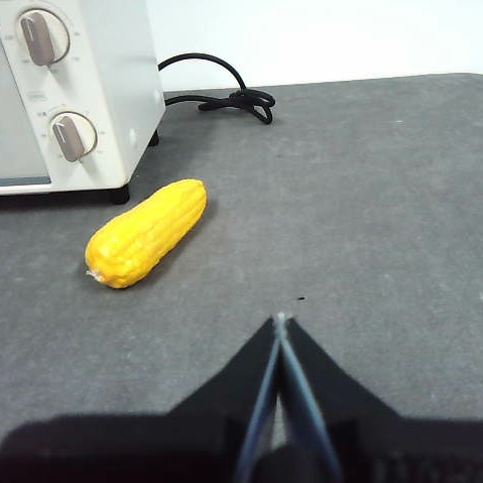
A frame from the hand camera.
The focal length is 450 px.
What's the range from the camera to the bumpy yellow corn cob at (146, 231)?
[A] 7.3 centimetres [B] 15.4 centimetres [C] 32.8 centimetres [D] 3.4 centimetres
[C]
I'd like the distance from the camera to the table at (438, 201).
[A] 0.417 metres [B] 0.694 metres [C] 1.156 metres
[A]
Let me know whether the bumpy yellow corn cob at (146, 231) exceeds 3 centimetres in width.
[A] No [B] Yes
[B]
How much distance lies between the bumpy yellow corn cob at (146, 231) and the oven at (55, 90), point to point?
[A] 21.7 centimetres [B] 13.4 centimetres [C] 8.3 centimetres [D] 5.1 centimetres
[B]
